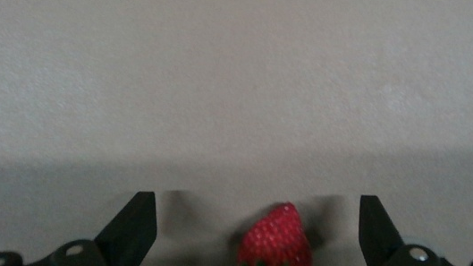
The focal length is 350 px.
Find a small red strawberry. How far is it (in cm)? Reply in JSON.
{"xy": [274, 254], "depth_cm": 13.4}
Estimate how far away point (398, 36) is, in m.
0.179
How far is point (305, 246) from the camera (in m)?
0.142
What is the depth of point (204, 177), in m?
0.158
